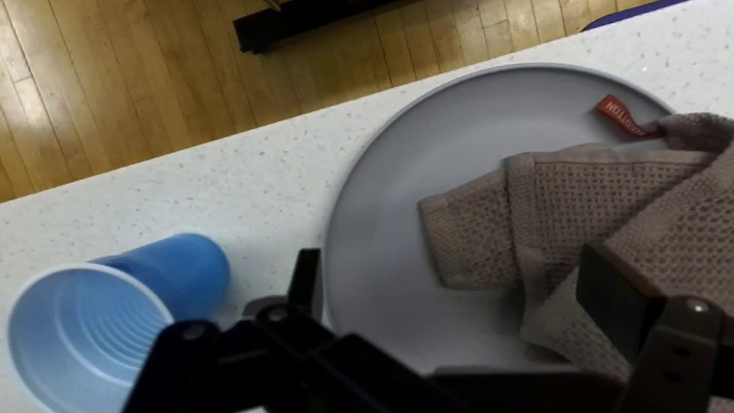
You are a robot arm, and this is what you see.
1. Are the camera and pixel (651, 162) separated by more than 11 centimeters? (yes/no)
yes
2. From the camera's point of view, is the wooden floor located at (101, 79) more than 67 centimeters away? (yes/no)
yes
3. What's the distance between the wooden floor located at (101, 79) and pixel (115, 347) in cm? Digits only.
111.7
